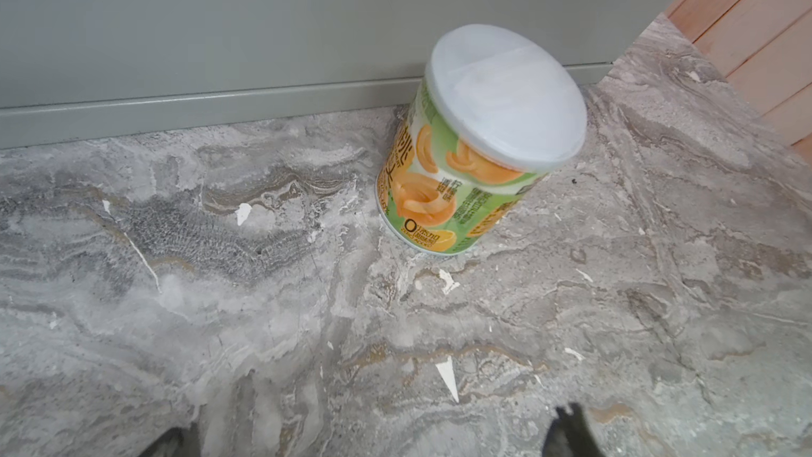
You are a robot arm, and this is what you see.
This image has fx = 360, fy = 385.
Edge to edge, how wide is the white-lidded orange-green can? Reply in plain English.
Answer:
The white-lidded orange-green can has a width of 2.6 inches.
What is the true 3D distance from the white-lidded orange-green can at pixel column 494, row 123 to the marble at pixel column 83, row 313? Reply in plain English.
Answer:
Measured point to point, the white-lidded orange-green can at pixel column 494, row 123 and the marble at pixel column 83, row 313 are 7.2 inches apart.
